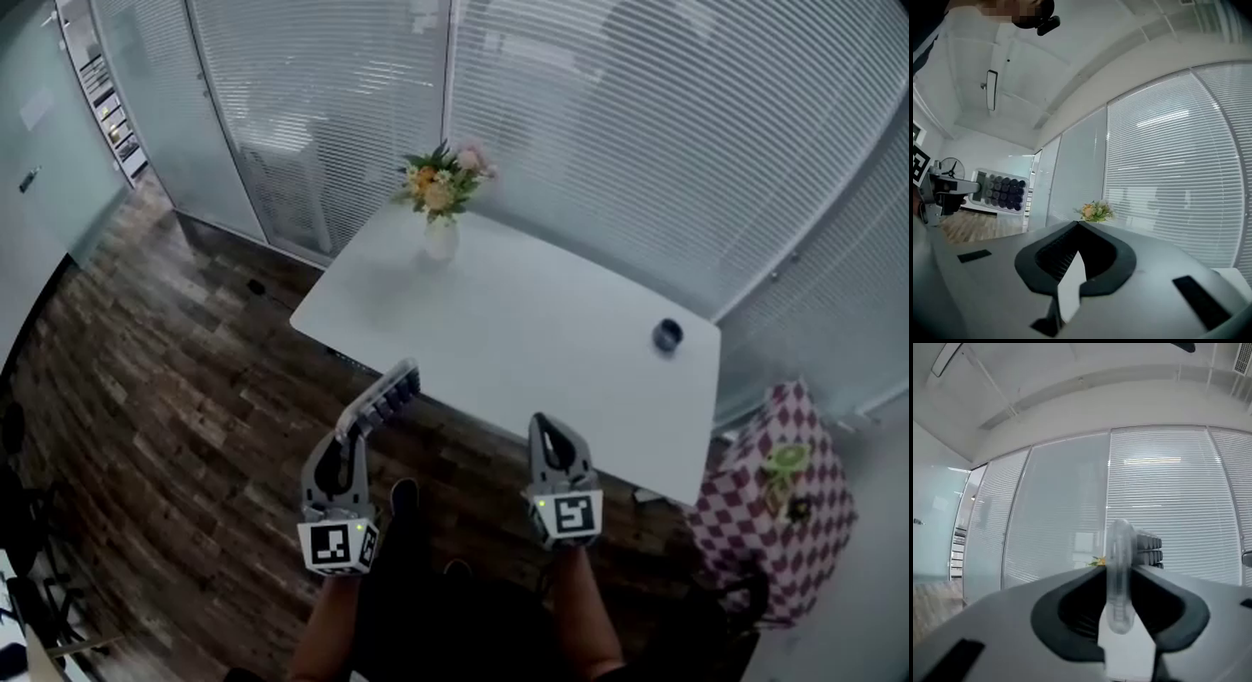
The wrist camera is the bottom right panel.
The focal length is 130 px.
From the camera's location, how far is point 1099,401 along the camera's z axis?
1.36 m

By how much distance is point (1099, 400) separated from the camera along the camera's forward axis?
4.495 ft

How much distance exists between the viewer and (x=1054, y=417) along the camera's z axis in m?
1.58

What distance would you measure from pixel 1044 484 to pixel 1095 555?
2.754 ft

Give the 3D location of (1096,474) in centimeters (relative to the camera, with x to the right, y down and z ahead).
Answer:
(11.3, -33.2, 110.7)

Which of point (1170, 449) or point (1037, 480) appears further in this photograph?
point (1037, 480)

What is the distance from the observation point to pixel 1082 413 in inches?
54.89

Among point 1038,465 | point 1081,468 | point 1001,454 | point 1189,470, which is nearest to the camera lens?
point 1189,470

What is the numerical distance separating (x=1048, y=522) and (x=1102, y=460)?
737 mm

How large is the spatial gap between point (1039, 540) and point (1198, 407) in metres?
2.23

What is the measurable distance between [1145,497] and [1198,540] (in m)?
0.50

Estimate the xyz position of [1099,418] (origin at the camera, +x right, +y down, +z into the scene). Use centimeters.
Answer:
(14.6, -107.8, 126.5)

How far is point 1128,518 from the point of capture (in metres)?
0.91

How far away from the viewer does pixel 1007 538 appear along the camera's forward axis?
1.32m

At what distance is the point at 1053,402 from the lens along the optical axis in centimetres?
175.6

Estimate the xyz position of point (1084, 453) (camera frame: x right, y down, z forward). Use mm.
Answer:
(8, -584, 1219)

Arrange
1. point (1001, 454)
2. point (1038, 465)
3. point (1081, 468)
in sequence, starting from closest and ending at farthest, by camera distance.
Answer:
point (1081, 468) → point (1038, 465) → point (1001, 454)

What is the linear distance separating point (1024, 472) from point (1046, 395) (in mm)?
1487

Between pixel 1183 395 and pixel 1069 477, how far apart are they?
180.3 cm

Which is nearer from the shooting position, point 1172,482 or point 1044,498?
point 1172,482

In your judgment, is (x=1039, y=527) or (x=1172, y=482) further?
(x=1039, y=527)

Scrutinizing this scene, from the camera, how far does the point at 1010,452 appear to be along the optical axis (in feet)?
5.62

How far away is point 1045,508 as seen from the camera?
121.9 centimetres
